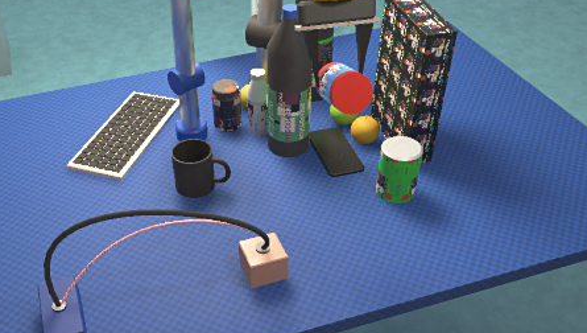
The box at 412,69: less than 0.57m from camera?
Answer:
No
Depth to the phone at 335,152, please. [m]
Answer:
1.32m
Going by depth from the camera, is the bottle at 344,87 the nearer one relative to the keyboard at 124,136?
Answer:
Yes
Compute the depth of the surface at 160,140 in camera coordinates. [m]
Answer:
1.36m
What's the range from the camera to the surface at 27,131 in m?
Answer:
1.38m
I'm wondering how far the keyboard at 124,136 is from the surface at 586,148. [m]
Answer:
0.97m
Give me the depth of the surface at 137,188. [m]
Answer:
1.23m
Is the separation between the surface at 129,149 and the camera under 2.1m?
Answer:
Yes
